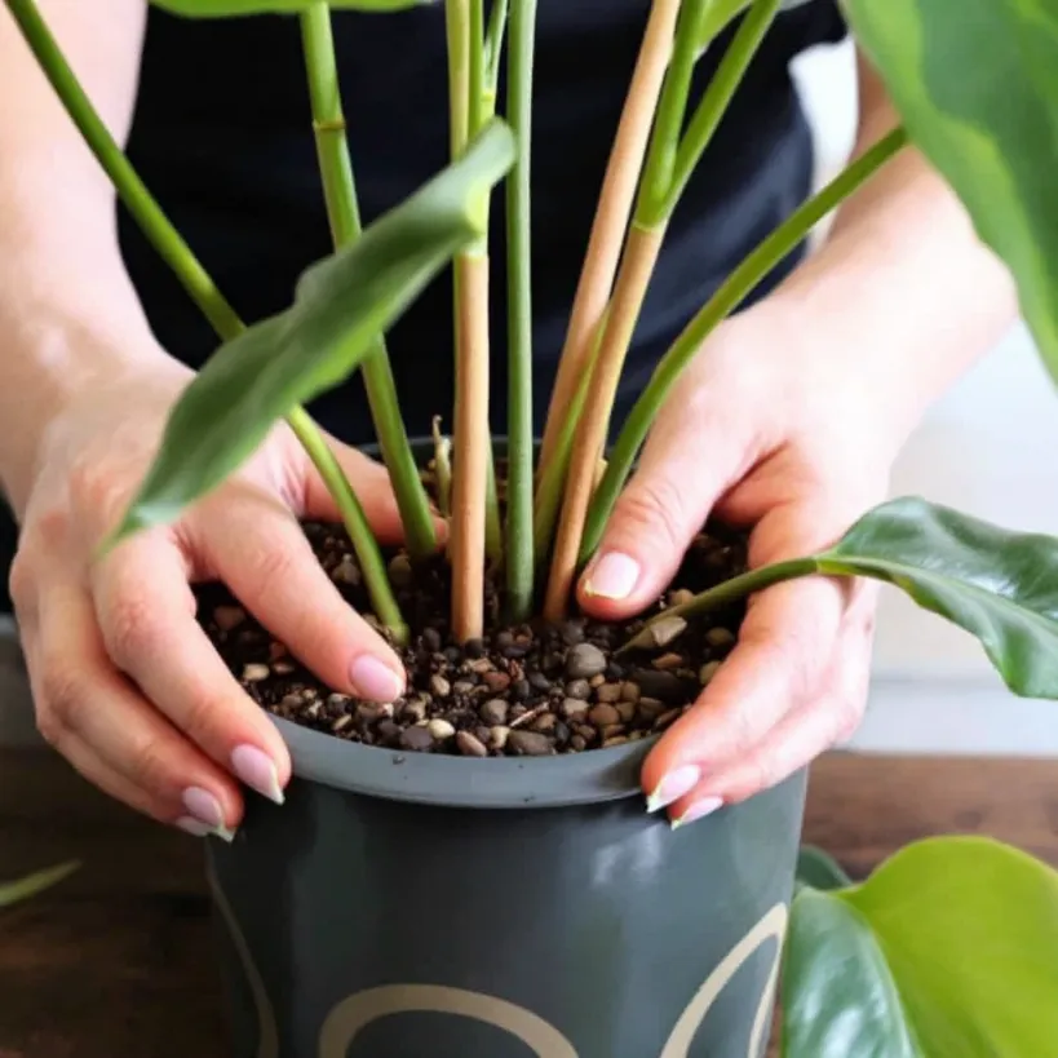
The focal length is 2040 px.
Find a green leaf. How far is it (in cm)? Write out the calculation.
Pixel: (317, 332)
Opposite edges: (107, 541), (510, 142)
Size in pixels = √((510 - 107)² + (541 - 142)²) = 567 px
Real size ≈ 13.4 cm
Depth = focal length × real size / size in pixels = 2040 × 13.4 / 567 = 48.2 cm
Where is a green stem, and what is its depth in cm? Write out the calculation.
Pixel: (716, 314)
Opposite edges: (580, 558), (898, 128)
Size in pixels = √((898 - 580)² + (558 - 128)²) = 535 px
Real size ≈ 19.0 cm
Depth = focal length × real size / size in pixels = 2040 × 19.0 / 535 = 72.4 cm
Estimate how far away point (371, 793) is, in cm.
68.2
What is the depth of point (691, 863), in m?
0.724
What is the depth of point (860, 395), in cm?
85.7
